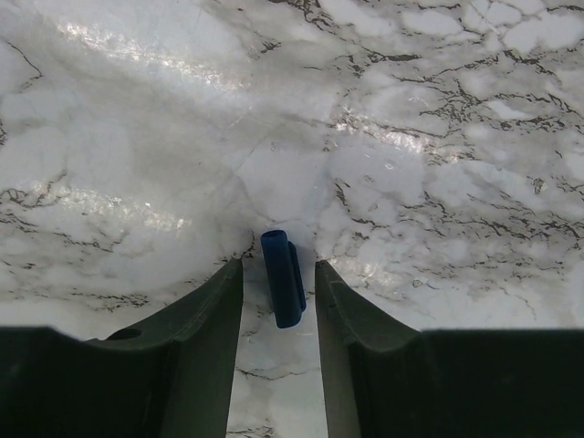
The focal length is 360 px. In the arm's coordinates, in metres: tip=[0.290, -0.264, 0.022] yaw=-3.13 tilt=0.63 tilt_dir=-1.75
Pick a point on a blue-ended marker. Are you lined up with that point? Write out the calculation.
Blue-ended marker: pixel (280, 257)
Going straight down, the gripper lands at: (279, 268)
Error right in the picture ≈ 0.001 m
Error up in the picture ≈ 0.005 m
Picture right, in the arm's axes = (cos(yaw), sin(yaw)) = (cos(-3.13), sin(-3.13)) = (-1.000, -0.012)
Picture up, in the arm's axes = (-sin(yaw), cos(yaw)) = (0.012, -1.000)
Move = error right × picture right + error up × picture up = 0.001 × (-1.000, -0.012) + 0.005 × (0.012, -1.000) = (-0.001, -0.005) m
Goal = tip + move = (0.290, -0.264) + (-0.001, -0.005) = (0.289, -0.269) m
Distance to move = √((-0.001)² + (-0.005)²) = 0.005 m
Lined up (within 0.02 m)? 0.005 < 0.02, so yes
